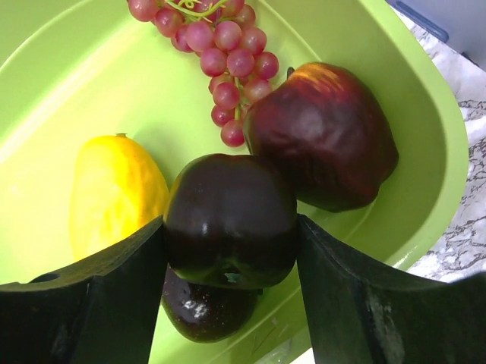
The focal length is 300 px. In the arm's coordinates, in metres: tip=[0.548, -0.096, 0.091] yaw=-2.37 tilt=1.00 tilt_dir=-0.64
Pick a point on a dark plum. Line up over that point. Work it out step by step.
Dark plum: pixel (228, 202)
Spot straight below the gripper: (232, 222)
Offset right in the picture ~ 0.007 m
Offset up in the picture ~ 0.009 m
Picture right, in the arm's axes = (cos(yaw), sin(yaw)) = (cos(-2.37), sin(-2.37)) = (-0.717, -0.697)
Picture up, in the arm's axes = (-sin(yaw), cos(yaw)) = (0.697, -0.717)
Move = offset right * picture right + offset up * picture up = 0.007 * (-0.717, -0.697) + 0.009 * (0.697, -0.717) = (0.001, -0.011) m
Goal = tip + move = (0.548, -0.096) + (0.001, -0.011) = (0.549, -0.107) m
Length of the move = sqrt(0.001**2 + (-0.011)**2) = 0.011 m
Lined up already (within 0.02 m)? 0.011 < 0.02, so yes
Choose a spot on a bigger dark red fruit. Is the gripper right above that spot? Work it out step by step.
Bigger dark red fruit: pixel (323, 140)
Spot straight below the gripper: (232, 222)
Offset right in the picture ~ 0.045 m
Offset up in the picture ~ 0.039 m
Picture right, in the arm's axes = (cos(yaw), sin(yaw)) = (cos(-2.37), sin(-2.37)) = (-0.717, -0.697)
Picture up, in the arm's axes = (-sin(yaw), cos(yaw)) = (0.697, -0.717)
Move = offset right * picture right + offset up * picture up = 0.045 * (-0.717, -0.697) + 0.039 * (0.697, -0.717) = (-0.005, -0.059) m
Goal = tip + move = (0.548, -0.096) + (-0.005, -0.059) = (0.543, -0.155) m
Length of the move = sqrt((-0.005)**2 + (-0.059)**2) = 0.059 m
Lined up (within 0.02 m)? 0.059 >= 0.02, so no
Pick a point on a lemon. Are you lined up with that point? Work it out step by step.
Lemon: pixel (115, 190)
Spot straight below the gripper: (232, 222)
Offset right in the picture ~ -0.079 m
Offset up in the picture ~ 0.020 m
Picture right, in the arm's axes = (cos(yaw), sin(yaw)) = (cos(-2.37), sin(-2.37)) = (-0.717, -0.697)
Picture up, in the arm's axes = (-sin(yaw), cos(yaw)) = (0.697, -0.717)
Move = offset right * picture right + offset up * picture up = -0.079 * (-0.717, -0.697) + 0.020 * (0.697, -0.717) = (0.071, 0.041) m
Goal = tip + move = (0.548, -0.096) + (0.071, 0.041) = (0.619, -0.055) m
Length of the move = sqrt(0.071**2 + 0.041**2) = 0.082 m
Lined up (within 0.02 m)? 0.082 >= 0.02, so no
